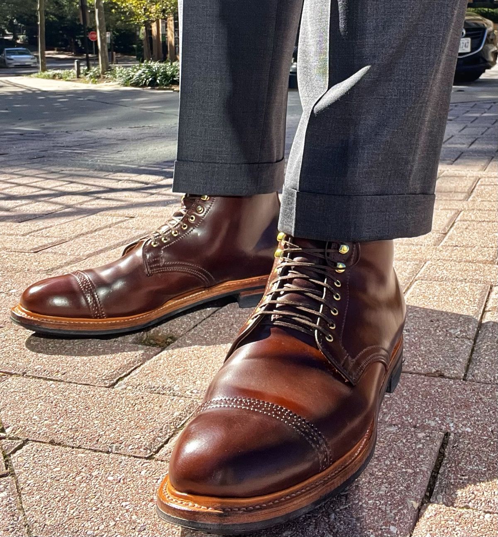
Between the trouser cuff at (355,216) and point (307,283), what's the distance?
9.0 cm
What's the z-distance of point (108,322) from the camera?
132.8 cm
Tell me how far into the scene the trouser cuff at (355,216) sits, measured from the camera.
110.9 cm
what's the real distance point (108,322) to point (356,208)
39.4 cm
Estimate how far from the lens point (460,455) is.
105.1 cm
